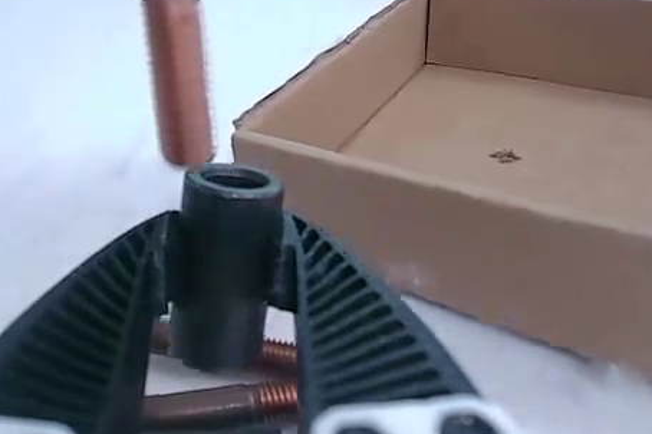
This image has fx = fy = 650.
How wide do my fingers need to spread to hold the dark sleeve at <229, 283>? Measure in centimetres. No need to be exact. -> approximately 2 cm
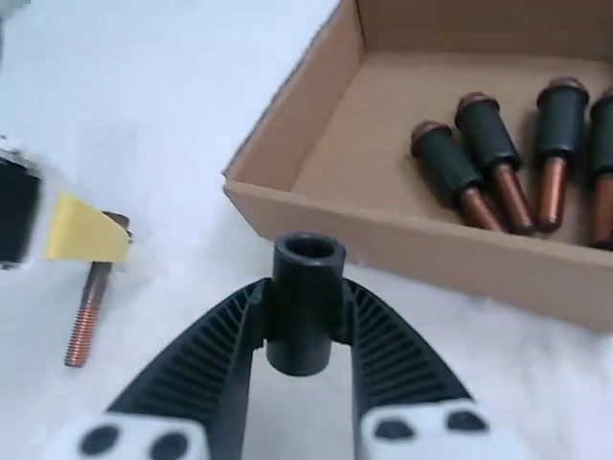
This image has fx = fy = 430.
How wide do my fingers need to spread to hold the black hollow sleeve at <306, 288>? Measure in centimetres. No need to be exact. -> approximately 2 cm
